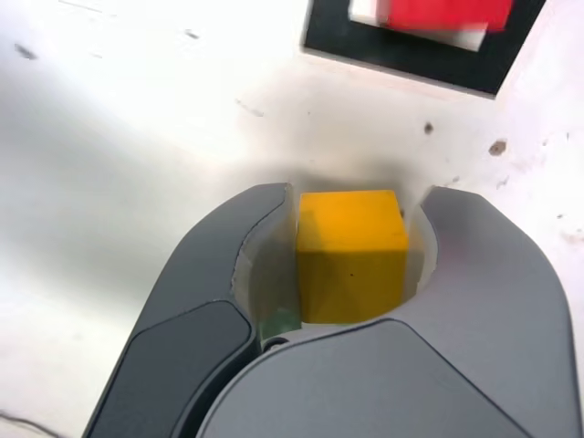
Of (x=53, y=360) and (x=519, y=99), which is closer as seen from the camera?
(x=519, y=99)

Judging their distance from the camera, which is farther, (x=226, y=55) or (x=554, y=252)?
(x=554, y=252)

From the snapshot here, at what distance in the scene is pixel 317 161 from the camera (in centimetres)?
19.9

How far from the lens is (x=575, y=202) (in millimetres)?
196

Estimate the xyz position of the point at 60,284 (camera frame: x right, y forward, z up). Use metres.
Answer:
(-0.176, 0.272, -0.050)

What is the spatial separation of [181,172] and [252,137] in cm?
5.0

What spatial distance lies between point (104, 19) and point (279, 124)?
0.10 meters

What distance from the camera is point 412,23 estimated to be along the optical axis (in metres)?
0.12

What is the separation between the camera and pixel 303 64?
0.17 m

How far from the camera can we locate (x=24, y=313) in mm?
295

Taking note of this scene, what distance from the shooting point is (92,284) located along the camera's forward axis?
0.881 feet

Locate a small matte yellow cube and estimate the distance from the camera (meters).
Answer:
[352,255], 0.128 meters

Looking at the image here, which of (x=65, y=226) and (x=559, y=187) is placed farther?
(x=65, y=226)

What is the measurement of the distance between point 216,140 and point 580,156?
192 mm

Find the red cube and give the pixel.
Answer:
[448,12]

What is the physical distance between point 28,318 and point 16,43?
22.5 cm

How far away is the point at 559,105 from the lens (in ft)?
0.56

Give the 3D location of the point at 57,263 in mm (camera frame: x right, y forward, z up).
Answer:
(-171, 260, -32)

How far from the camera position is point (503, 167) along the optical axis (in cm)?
19.0
